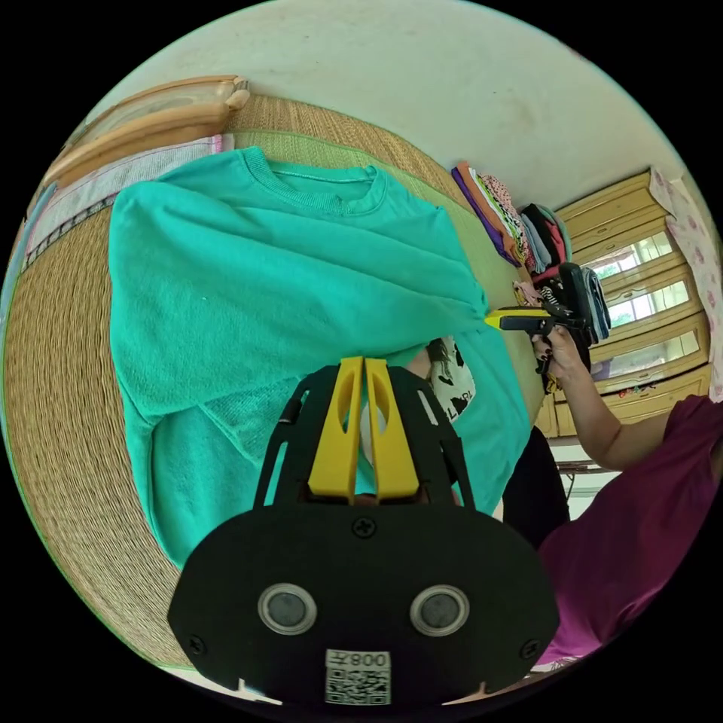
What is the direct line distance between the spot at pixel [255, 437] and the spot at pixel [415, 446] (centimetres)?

13.7 centimetres

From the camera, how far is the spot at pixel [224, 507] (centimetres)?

12.9 centimetres

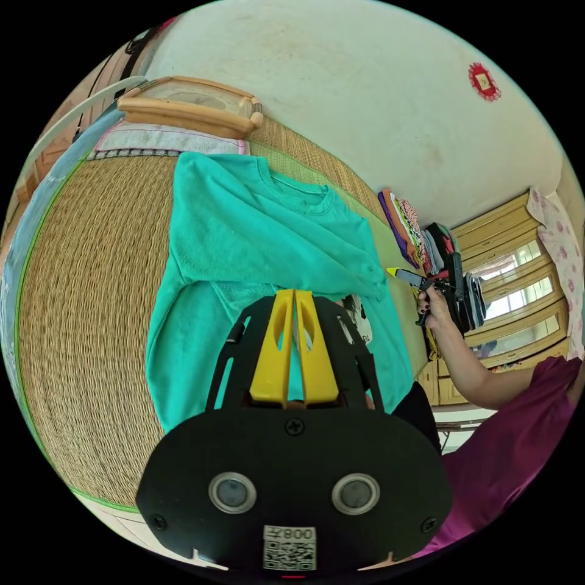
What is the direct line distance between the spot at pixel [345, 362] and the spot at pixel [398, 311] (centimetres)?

65.7 centimetres

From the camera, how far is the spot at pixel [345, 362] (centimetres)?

7.3 centimetres

